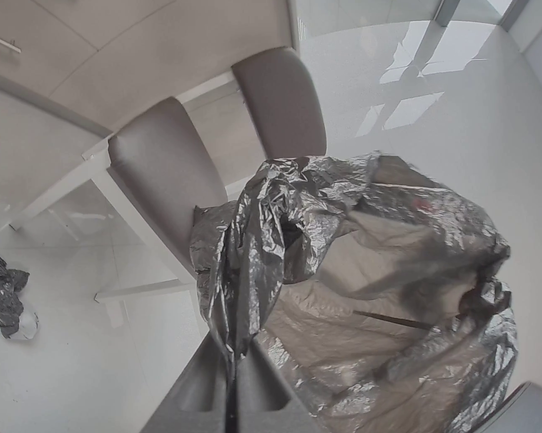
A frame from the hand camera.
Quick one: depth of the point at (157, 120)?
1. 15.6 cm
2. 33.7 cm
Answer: 2
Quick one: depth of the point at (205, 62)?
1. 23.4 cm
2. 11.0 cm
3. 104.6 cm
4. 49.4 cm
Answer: 4
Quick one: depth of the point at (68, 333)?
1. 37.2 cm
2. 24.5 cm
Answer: 1
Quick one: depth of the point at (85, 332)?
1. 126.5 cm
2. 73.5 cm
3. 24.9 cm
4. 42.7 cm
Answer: 4
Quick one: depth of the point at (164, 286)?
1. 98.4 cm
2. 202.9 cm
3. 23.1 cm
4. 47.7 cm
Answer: 4
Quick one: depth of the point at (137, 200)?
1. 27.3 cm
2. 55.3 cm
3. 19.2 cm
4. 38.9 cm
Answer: 1
